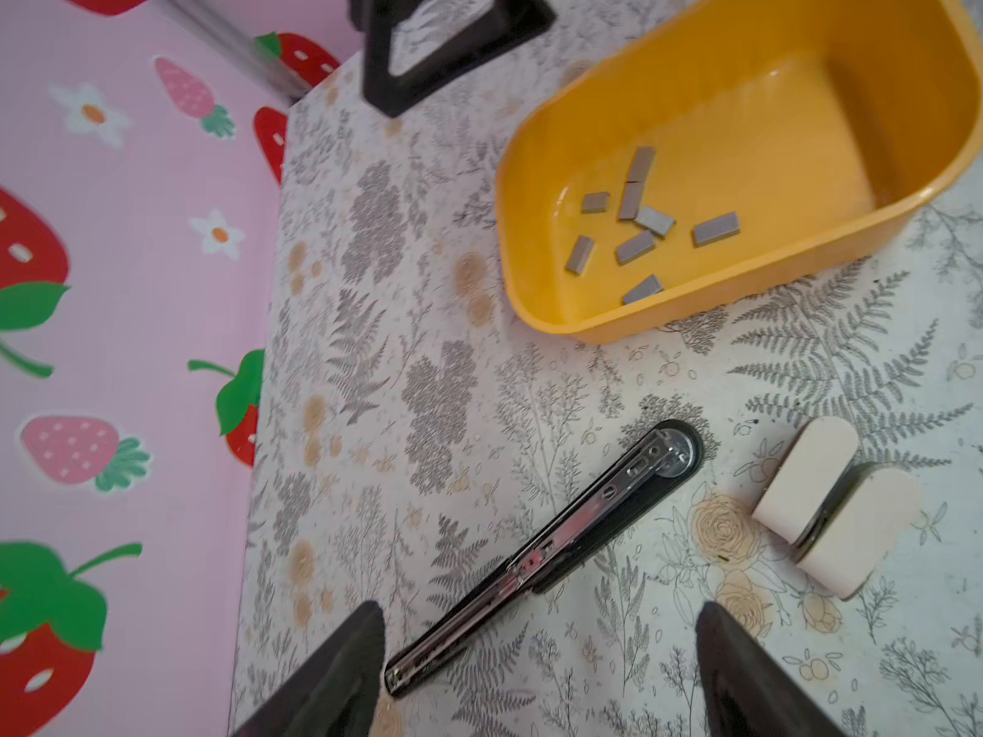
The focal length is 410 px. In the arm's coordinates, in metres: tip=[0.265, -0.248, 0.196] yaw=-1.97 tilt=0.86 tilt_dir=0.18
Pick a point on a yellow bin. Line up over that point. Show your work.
Yellow bin: pixel (811, 113)
Going straight down, the gripper lands at: (702, 536)
Error right in the picture ≈ 0.086 m
Error up in the picture ≈ 0.244 m
Picture right, in the arm's axes = (cos(yaw), sin(yaw)) = (cos(-1.97), sin(-1.97)) = (-0.389, -0.921)
Picture up, in the arm's axes = (-sin(yaw), cos(yaw)) = (0.921, -0.389)
Move = error right · picture right + error up · picture up = 0.086 · (-0.389, -0.921) + 0.244 · (0.921, -0.389) = (0.191, -0.174) m
New position = tip + move = (0.265, -0.248) + (0.191, -0.174) = (0.456, -0.422) m
Distance to move = √(0.191² + (-0.174)²) = 0.258 m
Lined up before moving (within 0.02 m)? 0.258 ≥ 0.02, so no
